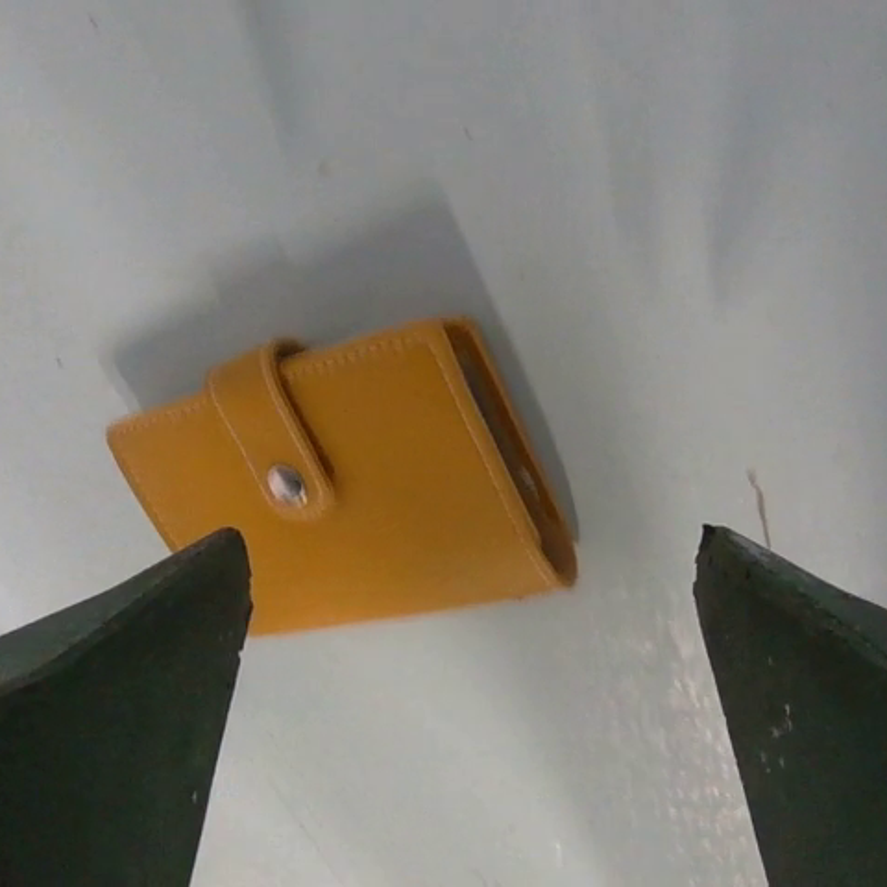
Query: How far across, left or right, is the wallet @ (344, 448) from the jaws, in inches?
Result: Roughly 1.1 inches to the left.
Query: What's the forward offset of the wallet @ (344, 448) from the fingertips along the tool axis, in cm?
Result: It's 3.4 centimeters.
